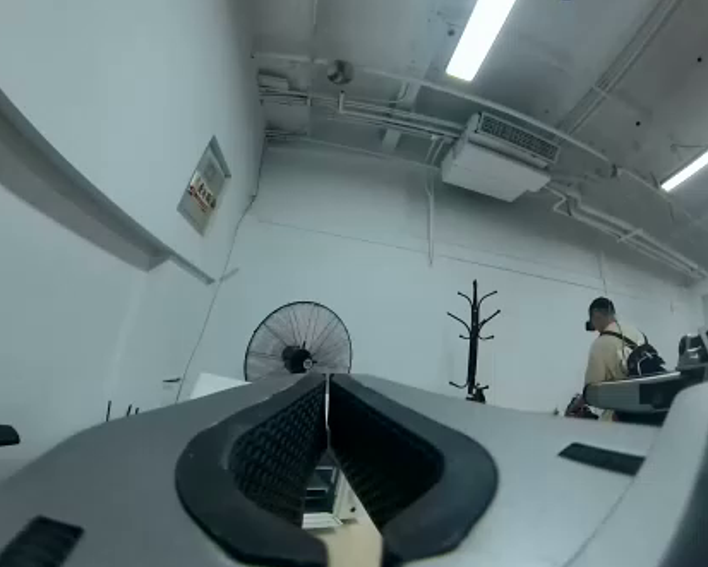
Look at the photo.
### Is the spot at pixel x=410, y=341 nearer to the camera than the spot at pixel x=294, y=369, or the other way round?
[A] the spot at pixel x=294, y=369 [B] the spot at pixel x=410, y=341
[A]

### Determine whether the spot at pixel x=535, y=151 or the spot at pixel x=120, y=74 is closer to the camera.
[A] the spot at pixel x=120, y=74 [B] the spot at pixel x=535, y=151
[A]

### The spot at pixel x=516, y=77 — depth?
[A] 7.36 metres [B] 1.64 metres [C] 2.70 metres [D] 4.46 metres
[B]

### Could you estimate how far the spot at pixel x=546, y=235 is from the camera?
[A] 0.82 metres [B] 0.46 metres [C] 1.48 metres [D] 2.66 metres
[D]

